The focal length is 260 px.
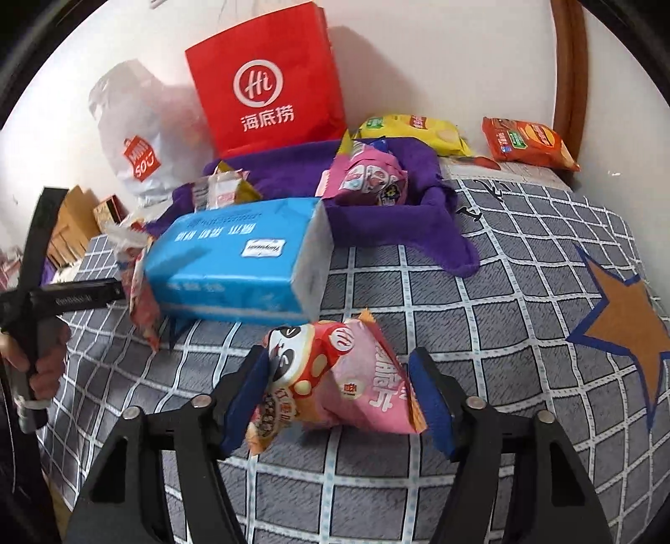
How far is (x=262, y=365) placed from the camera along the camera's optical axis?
9.8cm

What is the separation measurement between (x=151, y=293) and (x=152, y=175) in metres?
0.383

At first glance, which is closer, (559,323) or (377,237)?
(559,323)

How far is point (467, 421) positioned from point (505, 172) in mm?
391

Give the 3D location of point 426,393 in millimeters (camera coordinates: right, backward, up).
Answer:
(32, -86, -40)

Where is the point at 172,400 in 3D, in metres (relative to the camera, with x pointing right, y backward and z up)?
(-0.122, -0.144, -0.084)

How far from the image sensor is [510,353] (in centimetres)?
13.5

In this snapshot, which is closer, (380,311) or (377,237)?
(380,311)

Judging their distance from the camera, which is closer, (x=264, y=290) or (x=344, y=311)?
(x=264, y=290)

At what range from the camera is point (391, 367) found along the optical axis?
0.108 metres

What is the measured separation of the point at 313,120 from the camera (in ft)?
1.104

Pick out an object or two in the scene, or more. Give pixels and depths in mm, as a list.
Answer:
- pink panda snack pouch (335, 376): 105 mm
- blue tissue pack (238, 260): 149 mm

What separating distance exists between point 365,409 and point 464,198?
245 mm

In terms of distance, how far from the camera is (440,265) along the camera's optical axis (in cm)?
19.6

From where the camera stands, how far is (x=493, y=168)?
0.318 m

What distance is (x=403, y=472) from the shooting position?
0.102 m

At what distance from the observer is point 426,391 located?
3.39 inches

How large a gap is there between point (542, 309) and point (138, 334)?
1.154 feet
